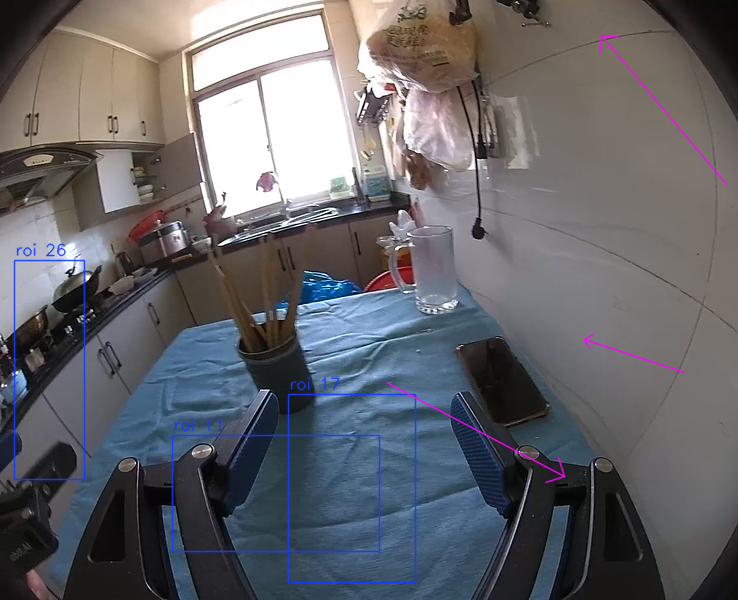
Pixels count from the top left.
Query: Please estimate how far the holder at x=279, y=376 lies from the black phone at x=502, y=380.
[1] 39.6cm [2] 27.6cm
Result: [2] 27.6cm
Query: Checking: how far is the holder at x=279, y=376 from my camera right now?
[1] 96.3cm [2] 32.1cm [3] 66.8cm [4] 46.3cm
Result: [2] 32.1cm
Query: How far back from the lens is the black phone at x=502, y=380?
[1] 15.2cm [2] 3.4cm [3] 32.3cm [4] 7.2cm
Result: [3] 32.3cm
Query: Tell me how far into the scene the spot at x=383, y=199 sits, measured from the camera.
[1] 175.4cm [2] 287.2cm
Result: [1] 175.4cm
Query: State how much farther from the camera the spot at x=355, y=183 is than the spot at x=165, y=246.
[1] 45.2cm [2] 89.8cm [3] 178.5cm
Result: [1] 45.2cm
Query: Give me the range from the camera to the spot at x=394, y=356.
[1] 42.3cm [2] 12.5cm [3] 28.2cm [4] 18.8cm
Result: [1] 42.3cm
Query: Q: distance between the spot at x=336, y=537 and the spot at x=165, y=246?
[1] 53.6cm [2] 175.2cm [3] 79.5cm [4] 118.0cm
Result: [2] 175.2cm
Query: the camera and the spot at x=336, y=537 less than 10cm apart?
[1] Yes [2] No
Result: [2] No
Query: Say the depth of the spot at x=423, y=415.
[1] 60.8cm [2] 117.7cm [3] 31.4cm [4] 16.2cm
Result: [3] 31.4cm
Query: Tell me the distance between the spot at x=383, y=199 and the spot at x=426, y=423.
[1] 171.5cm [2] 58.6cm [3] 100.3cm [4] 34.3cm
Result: [1] 171.5cm
